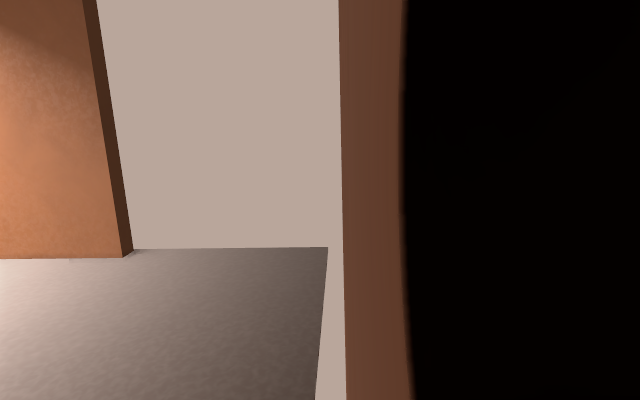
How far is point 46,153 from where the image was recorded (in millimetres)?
3376

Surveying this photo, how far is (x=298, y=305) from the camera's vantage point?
100.17 inches

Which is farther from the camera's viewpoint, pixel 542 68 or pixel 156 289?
pixel 156 289

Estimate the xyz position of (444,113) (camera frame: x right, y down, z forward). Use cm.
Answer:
(12.3, -8.6, 36.1)

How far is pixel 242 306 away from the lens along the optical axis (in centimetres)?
255.5

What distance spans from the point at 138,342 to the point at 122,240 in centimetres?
169.5

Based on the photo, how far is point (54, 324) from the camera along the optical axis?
2.401 metres

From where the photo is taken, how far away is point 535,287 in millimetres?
196

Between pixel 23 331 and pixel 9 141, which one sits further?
pixel 9 141

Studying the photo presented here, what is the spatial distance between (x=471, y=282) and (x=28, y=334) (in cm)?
290.3

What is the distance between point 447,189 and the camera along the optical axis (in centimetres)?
35.6

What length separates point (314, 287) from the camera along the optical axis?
280.9 centimetres

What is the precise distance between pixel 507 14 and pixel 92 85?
377.7 cm

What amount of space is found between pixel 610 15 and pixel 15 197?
4510mm

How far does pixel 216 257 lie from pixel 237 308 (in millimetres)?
1075

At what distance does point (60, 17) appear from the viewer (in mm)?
3107

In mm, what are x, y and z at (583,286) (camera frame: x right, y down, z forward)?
(113, 37, 157)

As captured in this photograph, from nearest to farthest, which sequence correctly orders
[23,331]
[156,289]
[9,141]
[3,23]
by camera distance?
[23,331] → [156,289] → [3,23] → [9,141]

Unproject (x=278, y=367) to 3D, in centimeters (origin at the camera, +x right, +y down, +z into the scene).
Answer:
(-21.7, 87.8, 191.2)

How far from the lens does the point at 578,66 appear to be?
0.157 meters

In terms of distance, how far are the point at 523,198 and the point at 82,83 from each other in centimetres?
387.4

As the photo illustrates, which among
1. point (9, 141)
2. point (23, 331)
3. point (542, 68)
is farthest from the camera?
point (9, 141)

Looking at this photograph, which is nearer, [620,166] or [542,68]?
[620,166]
